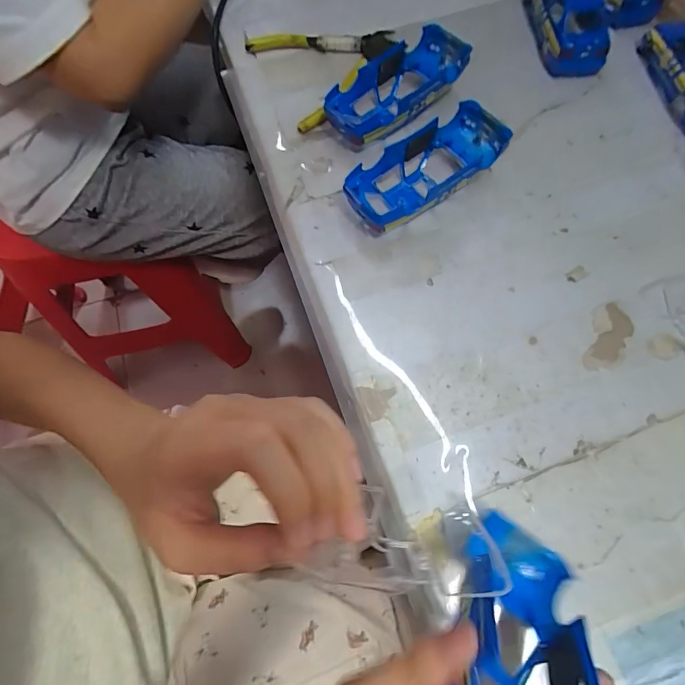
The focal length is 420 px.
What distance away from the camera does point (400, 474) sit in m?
0.261

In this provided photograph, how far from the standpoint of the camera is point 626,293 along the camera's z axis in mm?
305

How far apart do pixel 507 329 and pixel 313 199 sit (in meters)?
0.185

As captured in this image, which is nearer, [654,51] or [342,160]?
[342,160]

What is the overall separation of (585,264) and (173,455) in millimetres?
311

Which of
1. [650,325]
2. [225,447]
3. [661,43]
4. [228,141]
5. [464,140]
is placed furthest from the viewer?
[228,141]

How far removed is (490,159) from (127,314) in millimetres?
1144

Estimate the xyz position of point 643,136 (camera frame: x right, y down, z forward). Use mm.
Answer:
(264, -181, 368)

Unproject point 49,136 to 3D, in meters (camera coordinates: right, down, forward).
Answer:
(-0.347, -0.244, 0.497)

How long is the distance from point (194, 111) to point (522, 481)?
0.648m

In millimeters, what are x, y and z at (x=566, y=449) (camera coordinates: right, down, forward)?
(139, 67, 261)

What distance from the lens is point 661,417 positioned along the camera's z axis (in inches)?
10.55

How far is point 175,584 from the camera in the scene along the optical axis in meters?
0.384

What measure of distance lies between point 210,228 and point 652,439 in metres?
0.566

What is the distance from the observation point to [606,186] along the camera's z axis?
34.7 cm

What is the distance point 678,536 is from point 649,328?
13.3 centimetres

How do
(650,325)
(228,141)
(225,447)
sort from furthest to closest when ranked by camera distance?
(228,141) > (650,325) > (225,447)

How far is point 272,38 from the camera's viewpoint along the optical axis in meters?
0.415

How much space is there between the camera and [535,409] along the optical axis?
0.889 feet

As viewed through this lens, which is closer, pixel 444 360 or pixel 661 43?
pixel 444 360

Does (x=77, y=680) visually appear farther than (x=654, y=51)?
No

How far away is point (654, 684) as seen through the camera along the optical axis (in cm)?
21.3

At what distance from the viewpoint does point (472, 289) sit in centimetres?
30.8
